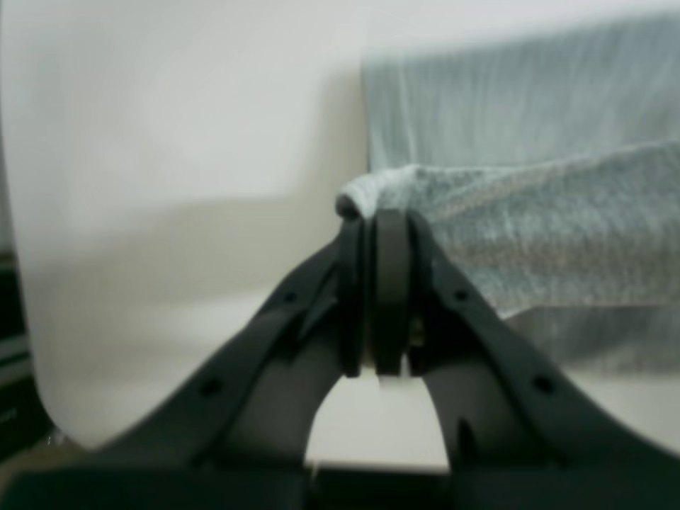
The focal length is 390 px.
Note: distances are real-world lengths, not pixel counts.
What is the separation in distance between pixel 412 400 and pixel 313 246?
0.322ft

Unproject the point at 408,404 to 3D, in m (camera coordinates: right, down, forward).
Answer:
(0.037, 0.080, 0.202)

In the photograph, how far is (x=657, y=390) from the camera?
15.4 centimetres

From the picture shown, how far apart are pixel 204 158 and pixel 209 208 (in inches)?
1.13

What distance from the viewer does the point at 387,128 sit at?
179 mm

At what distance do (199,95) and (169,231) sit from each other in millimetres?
81

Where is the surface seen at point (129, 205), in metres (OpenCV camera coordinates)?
(-0.126, -0.030, 0.249)

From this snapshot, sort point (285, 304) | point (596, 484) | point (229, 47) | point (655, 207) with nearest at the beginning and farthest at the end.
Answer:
point (596, 484), point (285, 304), point (655, 207), point (229, 47)

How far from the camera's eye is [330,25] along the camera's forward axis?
0.199m

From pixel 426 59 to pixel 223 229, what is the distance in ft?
0.463

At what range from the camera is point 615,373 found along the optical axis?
0.520ft

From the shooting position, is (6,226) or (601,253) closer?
(601,253)

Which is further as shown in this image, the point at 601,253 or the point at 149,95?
the point at 149,95

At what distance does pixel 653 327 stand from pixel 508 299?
0.206 feet

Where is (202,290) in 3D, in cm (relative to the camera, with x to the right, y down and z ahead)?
(-8.0, 2.1, 23.7)

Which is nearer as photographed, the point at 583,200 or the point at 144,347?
the point at 583,200

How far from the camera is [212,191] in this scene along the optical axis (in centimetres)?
22.9

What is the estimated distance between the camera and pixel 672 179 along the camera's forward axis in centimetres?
14.9

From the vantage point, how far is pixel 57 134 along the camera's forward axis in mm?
263

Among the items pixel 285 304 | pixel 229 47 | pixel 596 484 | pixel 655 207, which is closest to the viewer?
pixel 596 484

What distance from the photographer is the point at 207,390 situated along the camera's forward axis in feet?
0.210

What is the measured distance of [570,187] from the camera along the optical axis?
153mm

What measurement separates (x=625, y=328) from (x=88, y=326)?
30.9 cm
